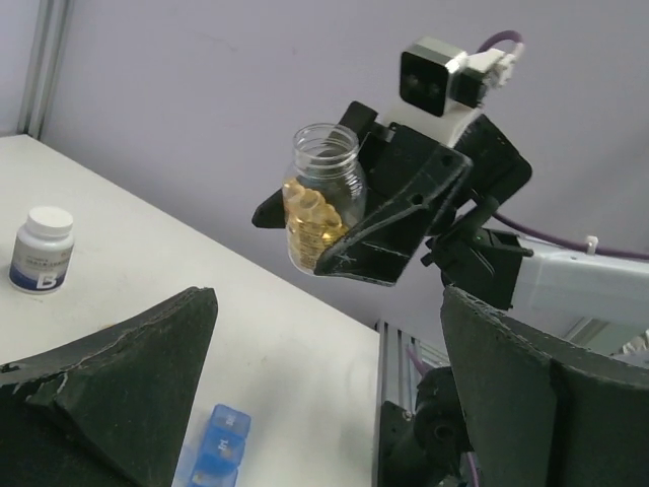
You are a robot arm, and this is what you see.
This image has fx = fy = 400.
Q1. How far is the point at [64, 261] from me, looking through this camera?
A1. Looking through the camera, the point at [64, 261] is about 422mm away.

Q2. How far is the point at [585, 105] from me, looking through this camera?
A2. Looking through the camera, the point at [585, 105] is about 562mm away.

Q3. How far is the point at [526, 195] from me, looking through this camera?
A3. Looking through the camera, the point at [526, 195] is about 619mm away.

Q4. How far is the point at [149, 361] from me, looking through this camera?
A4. Looking through the camera, the point at [149, 361] is about 98mm away.

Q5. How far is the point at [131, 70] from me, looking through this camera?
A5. Looking through the camera, the point at [131, 70] is about 646mm away.

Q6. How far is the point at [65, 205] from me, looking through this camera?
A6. Looking through the camera, the point at [65, 205] is about 568mm away.

